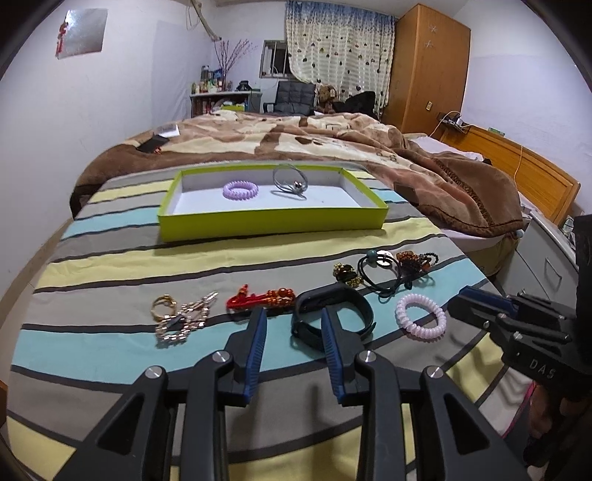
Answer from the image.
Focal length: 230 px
- Range to the spot at pixel 321,409?
- around 4.6 inches
- the striped cloth at pixel 110,259 further than 4.6 inches from cam
- yep
- please estimate depth for the lime-green tray at pixel 272,222
- around 9.6 inches
- Which lies at the greater depth: the brown blanket at pixel 333,144 or the black wristband at pixel 333,291?
- the brown blanket
- Give the depth of the spot at pixel 365,130 relative to the camera.
- around 46.0 inches
- Quick sanity check: the spot at pixel 341,205 more than 7.8 inches out from the camera?
- yep
- How long would a straight line from the black wristband at pixel 333,291 to the brown blanket at pixel 333,144 be?
- around 34.5 inches
- I want the one farther from the camera, the spot at pixel 301,375 or the spot at pixel 316,215.
- the spot at pixel 316,215
